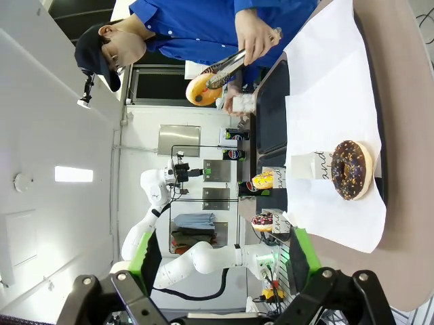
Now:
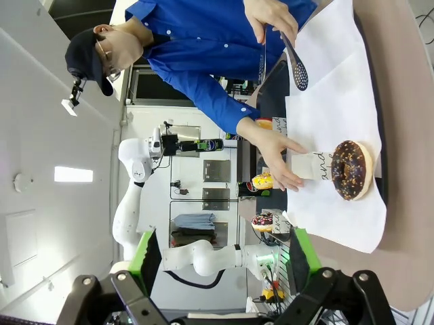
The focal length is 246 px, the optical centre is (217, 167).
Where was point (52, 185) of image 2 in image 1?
[52, 185]
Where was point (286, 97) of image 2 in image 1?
[286, 97]
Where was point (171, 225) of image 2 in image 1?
[171, 225]
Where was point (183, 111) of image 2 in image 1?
[183, 111]
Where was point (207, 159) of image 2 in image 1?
[207, 159]
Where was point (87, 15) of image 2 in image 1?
[87, 15]
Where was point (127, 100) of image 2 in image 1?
[128, 100]
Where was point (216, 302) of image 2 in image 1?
[216, 302]
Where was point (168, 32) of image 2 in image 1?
[169, 32]
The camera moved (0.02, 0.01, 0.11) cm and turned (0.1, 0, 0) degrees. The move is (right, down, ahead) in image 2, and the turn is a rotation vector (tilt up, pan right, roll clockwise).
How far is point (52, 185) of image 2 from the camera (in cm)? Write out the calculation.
In image 1: (52, 185)
Lens distortion: too large to triangulate
Depth ≈ 222.6 cm
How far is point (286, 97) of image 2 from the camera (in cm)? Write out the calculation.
In image 1: (286, 97)
Lens distortion: small
Without the rotation = (286, 97) rotated by (-0.1, 0, 0) degrees = (286, 97)
Parallax in x = 286 - 286 = 0 px, too small to triangulate
Depth ≈ 57.9 cm
